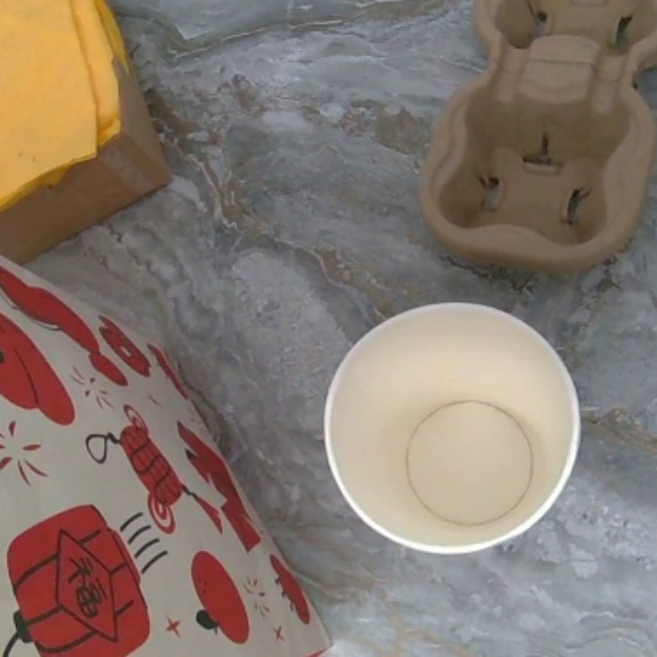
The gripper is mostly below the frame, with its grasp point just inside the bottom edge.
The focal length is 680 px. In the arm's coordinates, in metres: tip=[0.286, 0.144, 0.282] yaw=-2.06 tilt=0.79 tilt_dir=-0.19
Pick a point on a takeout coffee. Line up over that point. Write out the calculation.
Takeout coffee: pixel (452, 424)
Going straight down, the gripper lands at: (485, 607)
Error right in the image ≈ -0.006 m
Error up in the image ≈ 0.088 m
Image right, in the arm's axes = (cos(yaw), sin(yaw)) = (cos(-2.06), sin(-2.06)) = (-0.470, -0.883)
Image up, in the arm's axes = (-sin(yaw), cos(yaw)) = (0.883, -0.470)
Move = error right × image right + error up × image up = -0.006 × (-0.470, -0.883) + 0.088 × (0.883, -0.470) = (0.081, -0.036) m
Goal = tip + move = (0.286, 0.144) + (0.081, -0.036) = (0.367, 0.108) m
Distance to move = √(0.081² + (-0.036)²) = 0.089 m
Lined up before moving (within 0.02 m)? 0.089 ≥ 0.02, so no
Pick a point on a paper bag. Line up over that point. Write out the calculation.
Paper bag: pixel (28, 489)
Going straight down, the gripper lands at: (485, 607)
Error right in the image ≈ -0.100 m
Error up in the image ≈ 0.035 m
Image right, in the arm's axes = (cos(yaw), sin(yaw)) = (cos(-2.06), sin(-2.06)) = (-0.470, -0.883)
Image up, in the arm's axes = (-sin(yaw), cos(yaw)) = (0.883, -0.470)
Move = error right × image right + error up × image up = -0.100 × (-0.470, -0.883) + 0.035 × (0.883, -0.470) = (0.078, 0.072) m
Goal = tip + move = (0.286, 0.144) + (0.078, 0.072) = (0.364, 0.216) m
Distance to move = √(0.078² + 0.072²) = 0.106 m
Lined up before moving (within 0.02 m)? 0.106 ≥ 0.02, so no
